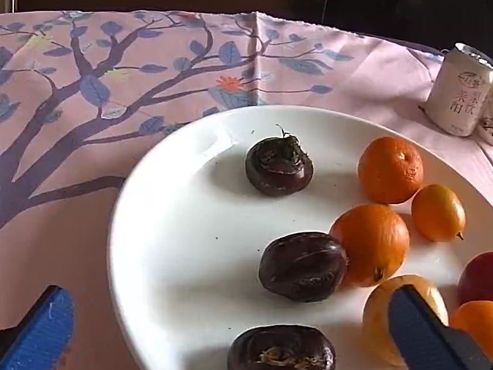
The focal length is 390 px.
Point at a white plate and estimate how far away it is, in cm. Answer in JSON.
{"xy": [191, 230], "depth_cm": 21.0}
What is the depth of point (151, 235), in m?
0.188
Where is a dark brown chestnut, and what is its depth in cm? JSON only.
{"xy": [303, 267], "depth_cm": 16.7}
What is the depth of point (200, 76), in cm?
36.0
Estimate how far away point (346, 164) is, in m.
0.276
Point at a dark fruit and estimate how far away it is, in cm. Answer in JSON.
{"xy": [282, 369], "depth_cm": 12.9}
